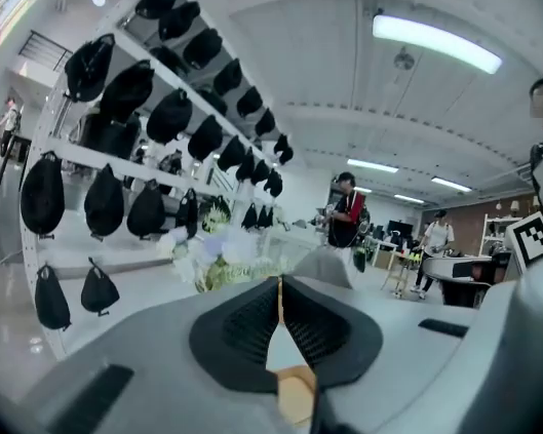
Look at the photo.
i need the depth for pixel 394,148
Report lengths in feet. A rough figure will do. Just the number.
=> 9
From where this photo was taken, how far away is pixel 336,61? Report lengths in feet. A rough figure will do. Just the number.
=> 4
What's the camera depth reading for pixel 315,103? Report lengths in feet. A rough figure will do. Just the number.
=> 7
